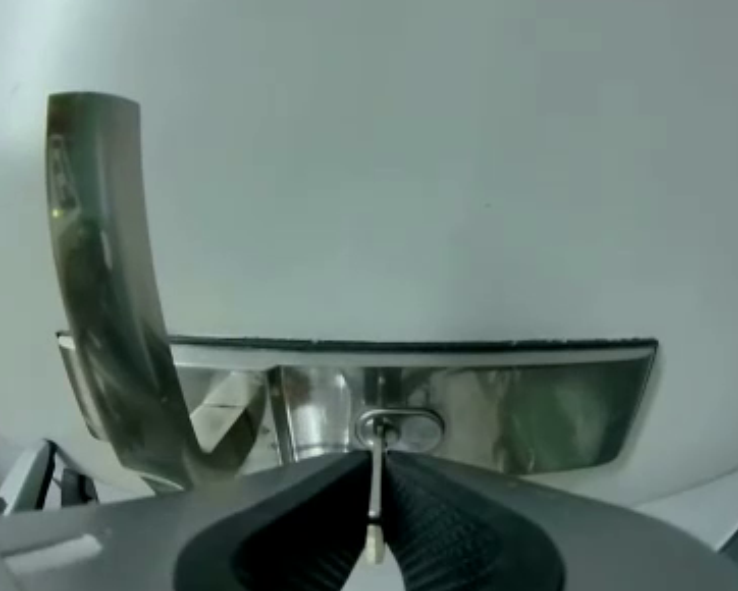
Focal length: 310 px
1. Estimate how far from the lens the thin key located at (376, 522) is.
0.093 metres
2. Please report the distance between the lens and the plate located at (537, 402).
0.146 metres
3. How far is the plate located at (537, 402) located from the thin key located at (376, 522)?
0.106 metres
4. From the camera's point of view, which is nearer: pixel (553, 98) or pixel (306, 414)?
Pixel (553, 98)
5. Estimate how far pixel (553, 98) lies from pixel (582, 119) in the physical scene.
0.016 metres
